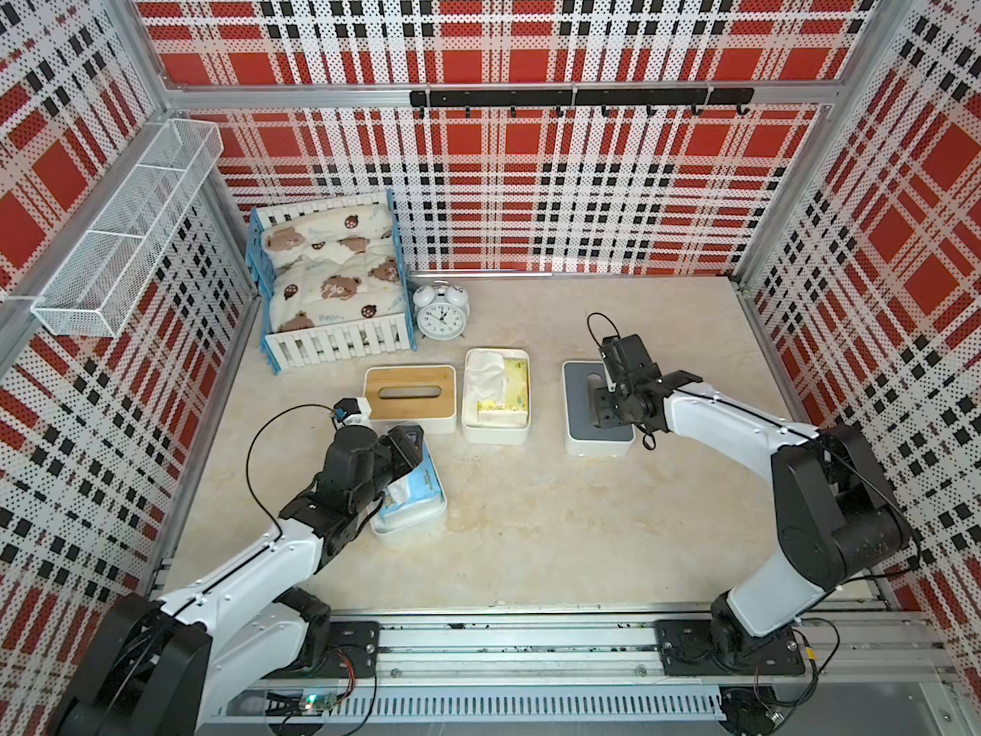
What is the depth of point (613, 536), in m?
0.857
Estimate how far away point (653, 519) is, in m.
0.874
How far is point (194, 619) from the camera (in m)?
0.446
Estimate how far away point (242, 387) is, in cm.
105.1
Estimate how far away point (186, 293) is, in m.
1.007
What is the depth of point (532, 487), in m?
0.912
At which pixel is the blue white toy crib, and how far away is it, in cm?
(331, 283), 109.1 cm
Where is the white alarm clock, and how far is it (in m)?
(443, 309), 1.061 m
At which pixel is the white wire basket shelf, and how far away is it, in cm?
(100, 283), 70.9 cm
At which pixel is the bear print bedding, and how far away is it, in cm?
(329, 268), 113.3 cm
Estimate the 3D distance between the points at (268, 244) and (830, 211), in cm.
111.0
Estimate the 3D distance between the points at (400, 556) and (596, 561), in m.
0.317
